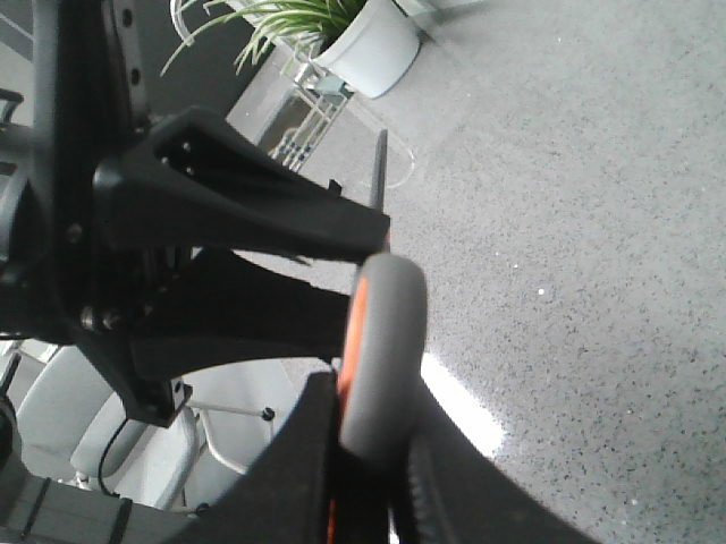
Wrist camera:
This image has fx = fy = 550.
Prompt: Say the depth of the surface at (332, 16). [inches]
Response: 41.7 inches.

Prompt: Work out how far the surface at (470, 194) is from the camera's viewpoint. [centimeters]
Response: 62.2 centimeters.

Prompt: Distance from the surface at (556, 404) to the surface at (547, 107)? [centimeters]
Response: 34.5 centimeters.

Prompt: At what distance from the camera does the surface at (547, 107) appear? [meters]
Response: 0.604 meters.

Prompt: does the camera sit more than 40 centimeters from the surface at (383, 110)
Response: Yes.

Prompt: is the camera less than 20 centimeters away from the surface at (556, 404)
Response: No.

